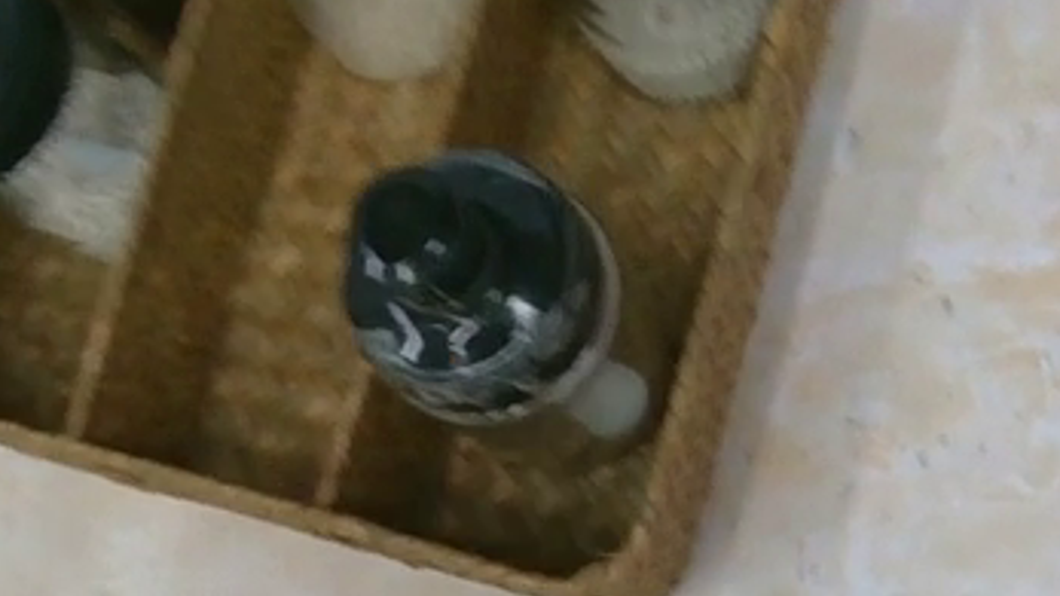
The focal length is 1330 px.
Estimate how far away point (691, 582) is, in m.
0.380
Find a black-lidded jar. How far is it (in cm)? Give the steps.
Position in the image: (490, 307)
Edges: (372, 362), (618, 270)
Apparent span = √((618 - 372)² + (362 - 270)²) = 263 px
Physical span ≈ 6.0 cm
Depth = focal length × physical span / apparent span = 1330 × 6.0 / 263 = 30.3 cm
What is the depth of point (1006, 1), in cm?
37.1
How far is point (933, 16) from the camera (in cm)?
37.7
